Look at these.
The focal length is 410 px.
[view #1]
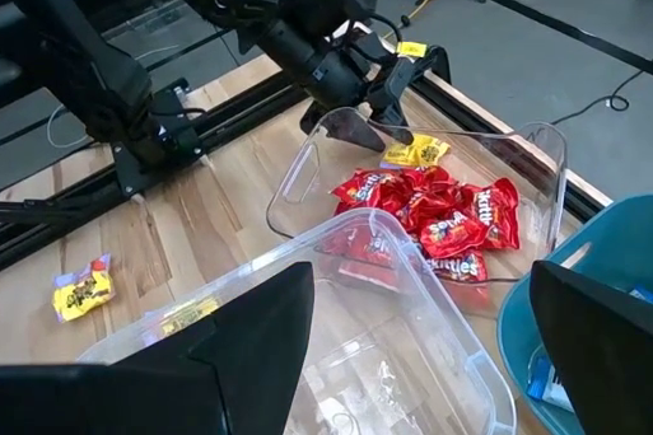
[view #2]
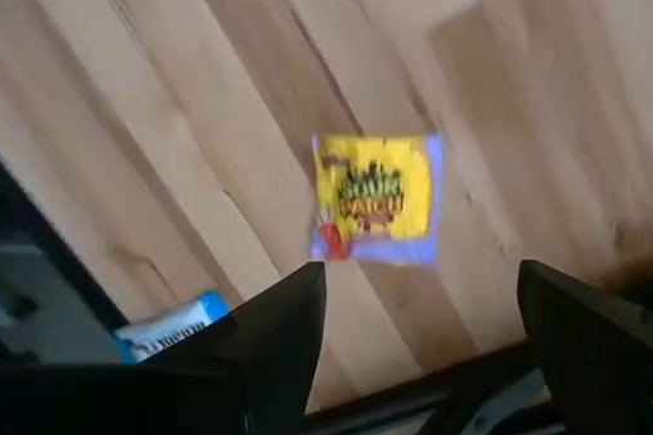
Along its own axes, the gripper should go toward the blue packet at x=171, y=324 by 6.5 inches left and 4.9 inches down.
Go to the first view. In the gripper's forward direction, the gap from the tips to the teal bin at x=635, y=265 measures 8.5 inches.
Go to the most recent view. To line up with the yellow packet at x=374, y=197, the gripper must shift left.
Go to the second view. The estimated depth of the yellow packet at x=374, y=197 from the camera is 9.6 inches.
